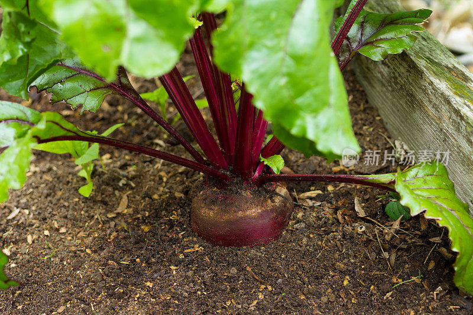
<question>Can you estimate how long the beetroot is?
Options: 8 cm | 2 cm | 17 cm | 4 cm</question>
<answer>8 cm</answer>
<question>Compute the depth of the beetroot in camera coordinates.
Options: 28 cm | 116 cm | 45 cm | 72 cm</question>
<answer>45 cm</answer>
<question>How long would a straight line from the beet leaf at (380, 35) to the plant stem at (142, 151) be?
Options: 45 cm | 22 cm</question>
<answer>22 cm</answer>
